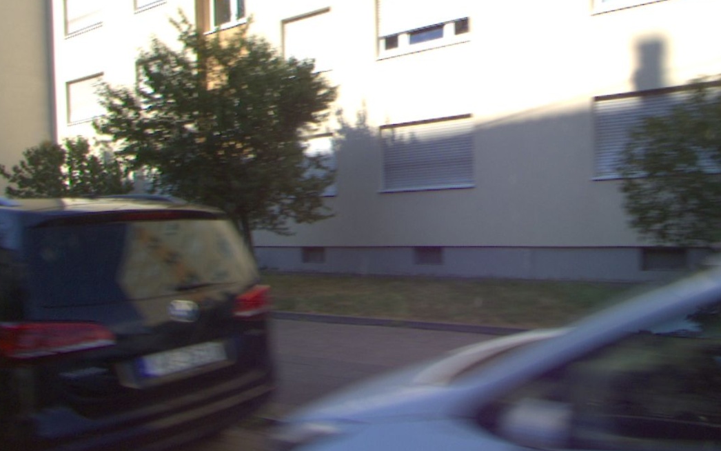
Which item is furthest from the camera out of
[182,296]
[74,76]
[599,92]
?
[74,76]

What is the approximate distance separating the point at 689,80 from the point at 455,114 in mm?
4588

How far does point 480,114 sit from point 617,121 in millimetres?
2750

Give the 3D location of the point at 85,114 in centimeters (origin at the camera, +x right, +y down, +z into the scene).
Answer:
(-886, -348, 2378)

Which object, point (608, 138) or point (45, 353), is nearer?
point (45, 353)

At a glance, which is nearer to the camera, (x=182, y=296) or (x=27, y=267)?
(x=27, y=267)

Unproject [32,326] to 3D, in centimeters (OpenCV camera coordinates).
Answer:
(-154, 47, 348)

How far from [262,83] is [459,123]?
13.3ft

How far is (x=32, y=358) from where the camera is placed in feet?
11.4

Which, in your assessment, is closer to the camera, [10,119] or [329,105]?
[329,105]

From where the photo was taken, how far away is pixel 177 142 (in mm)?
12492

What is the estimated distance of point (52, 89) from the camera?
24912mm

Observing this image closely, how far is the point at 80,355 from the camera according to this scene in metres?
3.61

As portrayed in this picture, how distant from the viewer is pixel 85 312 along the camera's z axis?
11.7ft

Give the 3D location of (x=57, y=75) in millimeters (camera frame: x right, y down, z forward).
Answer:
(-10083, -4878, 24745)

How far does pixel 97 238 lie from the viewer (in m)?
3.83

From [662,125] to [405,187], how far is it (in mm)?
6404

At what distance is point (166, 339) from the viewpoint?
3.84 m

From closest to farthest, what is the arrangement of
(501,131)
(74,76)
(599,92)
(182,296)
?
1. (182,296)
2. (599,92)
3. (501,131)
4. (74,76)

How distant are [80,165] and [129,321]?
17288 millimetres

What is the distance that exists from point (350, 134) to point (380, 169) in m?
1.15

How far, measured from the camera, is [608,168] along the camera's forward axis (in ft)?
37.2

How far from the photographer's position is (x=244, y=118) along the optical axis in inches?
465
